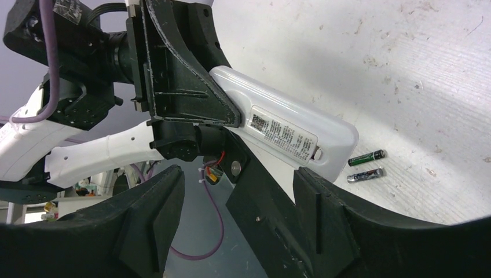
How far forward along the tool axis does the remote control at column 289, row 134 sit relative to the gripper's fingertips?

3.7 centimetres

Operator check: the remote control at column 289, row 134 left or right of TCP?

Right

